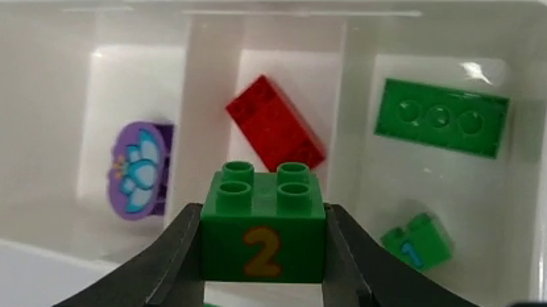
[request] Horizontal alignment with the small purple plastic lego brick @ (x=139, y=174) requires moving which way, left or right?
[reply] Should be left.
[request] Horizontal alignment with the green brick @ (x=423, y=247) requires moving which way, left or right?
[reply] Should be right.
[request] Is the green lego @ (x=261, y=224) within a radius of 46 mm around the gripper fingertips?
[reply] Yep
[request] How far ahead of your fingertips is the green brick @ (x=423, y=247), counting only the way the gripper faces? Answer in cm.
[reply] 4.6 cm along the approach axis.
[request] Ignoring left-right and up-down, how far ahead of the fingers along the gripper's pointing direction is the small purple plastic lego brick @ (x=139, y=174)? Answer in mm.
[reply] Approx. 116 mm.
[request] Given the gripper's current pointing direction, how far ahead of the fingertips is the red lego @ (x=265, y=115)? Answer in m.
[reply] That'd be 0.127 m.
